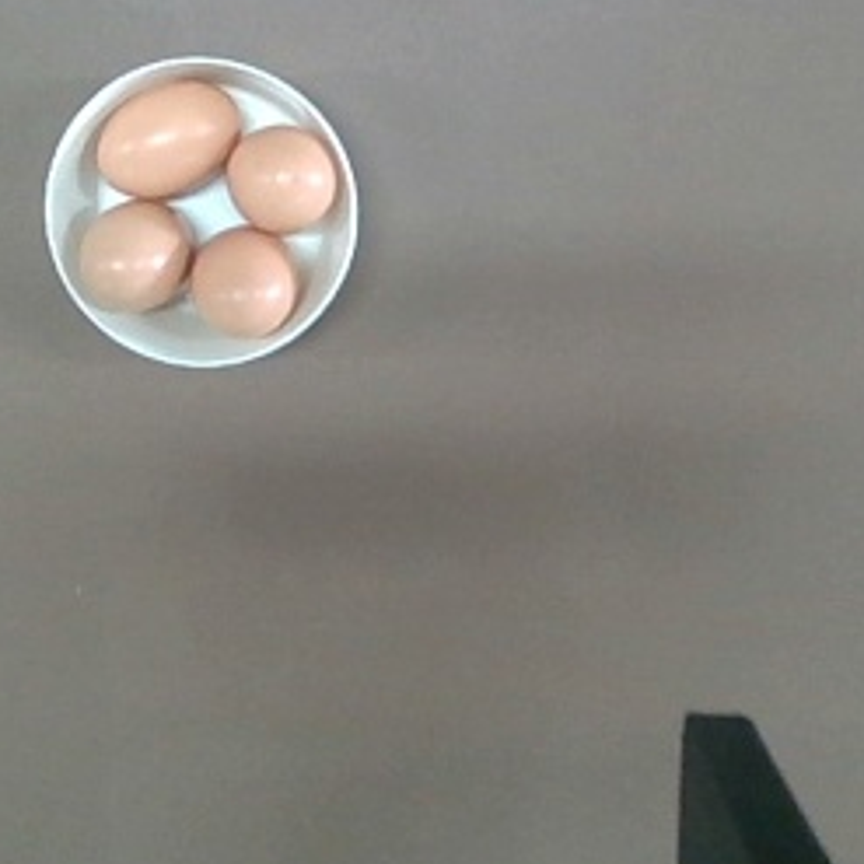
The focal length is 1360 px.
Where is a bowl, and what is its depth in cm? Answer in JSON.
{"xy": [173, 334], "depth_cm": 53.0}
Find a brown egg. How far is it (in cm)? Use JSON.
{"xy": [243, 278], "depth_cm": 51.6}
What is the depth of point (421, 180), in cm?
56.0
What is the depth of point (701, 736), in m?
0.142
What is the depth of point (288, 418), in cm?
57.7
